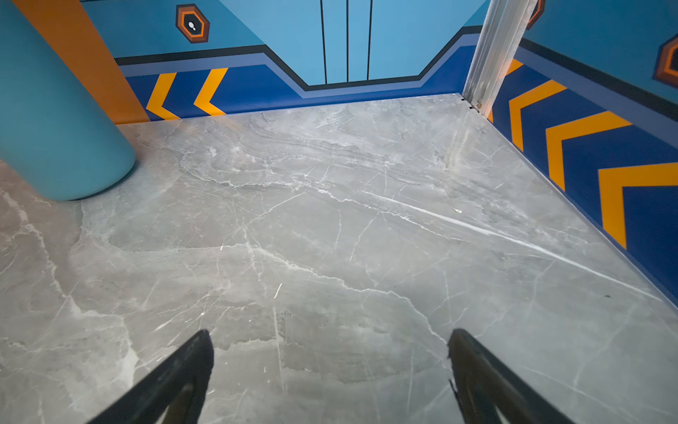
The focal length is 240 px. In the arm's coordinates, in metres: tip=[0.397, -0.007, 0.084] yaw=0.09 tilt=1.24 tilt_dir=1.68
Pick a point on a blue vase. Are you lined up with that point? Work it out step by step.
Blue vase: at (62, 128)
Going straight down, the gripper lands at: (335, 381)
Offset right in the picture ≈ -0.257 m
Offset up in the picture ≈ 0.183 m
Picture right, in the arm's axes = (cos(yaw), sin(yaw)) = (cos(0.09), sin(0.09)) = (0.996, 0.090)
Picture up, in the arm's axes = (-sin(yaw), cos(yaw)) = (-0.090, 0.996)
Move = offset right × picture right + offset up × picture up = -0.257 × (0.996, 0.090) + 0.183 × (-0.090, 0.996) = (-0.272, 0.159) m
Target = tip + move = (0.397, -0.007) + (-0.272, 0.159) = (0.125, 0.152) m
Distance to move = √((-0.272)² + 0.159²) = 0.315 m
Lined up (within 0.02 m)? 0.315 ≥ 0.02, so no
